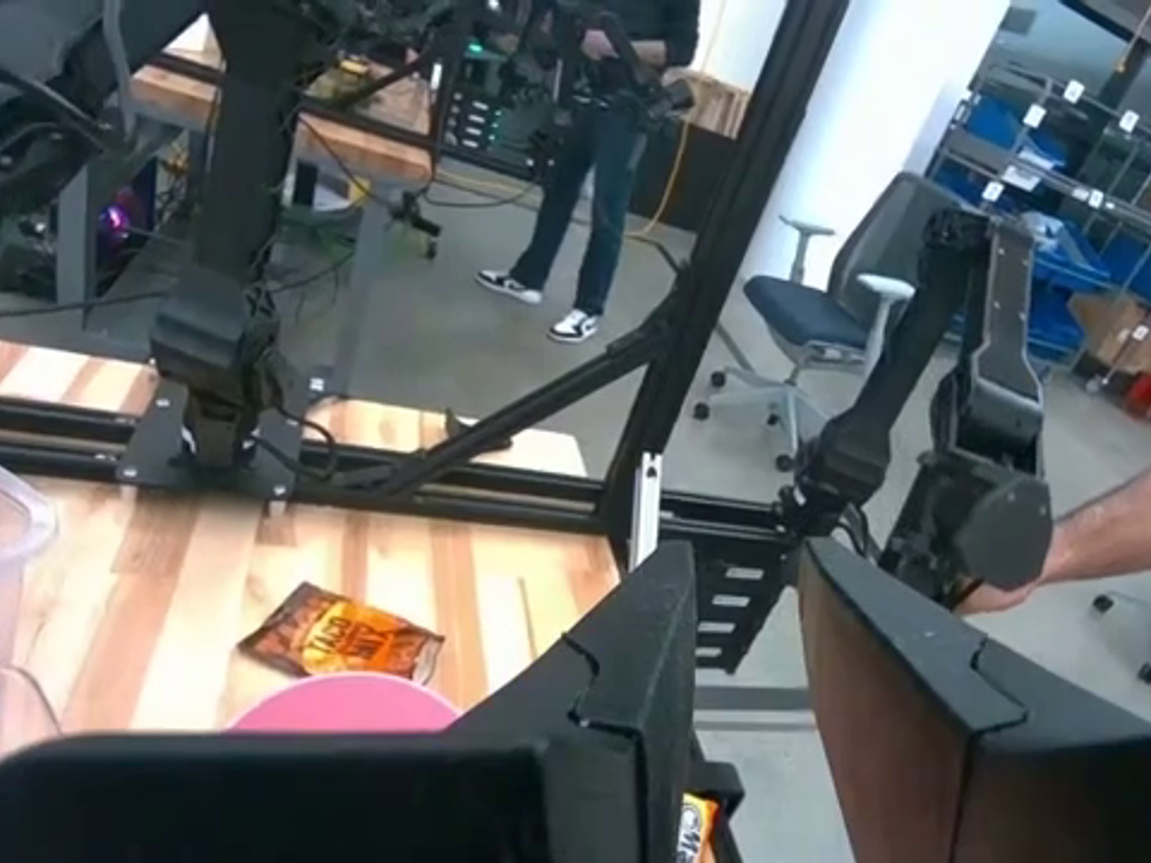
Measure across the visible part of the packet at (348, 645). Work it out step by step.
Actual size ≈ 12.5 cm
Opposite edges: (269, 617), (429, 674)
Size in the image = √((429 - 269)² + (674 - 617)²) = 170 px
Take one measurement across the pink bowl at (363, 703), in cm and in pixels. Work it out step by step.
Actual size ≈ 10.6 cm
Opposite edges: (257, 703), (449, 703)
Size in the image = 449 - 257 = 192 px
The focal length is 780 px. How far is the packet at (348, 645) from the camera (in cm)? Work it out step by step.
Distance = focal length · actual size / size in the image = 780 · 12.5 / 170 = 57.4 cm
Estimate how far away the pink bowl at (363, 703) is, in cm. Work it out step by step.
Distance = focal length · actual size / size in the image = 780 · 10.6 / 192 = 43.1 cm
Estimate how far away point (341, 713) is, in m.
0.47
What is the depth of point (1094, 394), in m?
5.55
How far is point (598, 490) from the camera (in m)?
0.84
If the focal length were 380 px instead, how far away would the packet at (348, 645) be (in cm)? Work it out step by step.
Distance = focal length · actual size / size in the image = 380 · 12.5 / 170 = 27.9 cm
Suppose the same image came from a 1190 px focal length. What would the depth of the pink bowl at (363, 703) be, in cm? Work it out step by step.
Distance = focal length · actual size / size in the image = 1190 · 10.6 / 192 = 65.7 cm
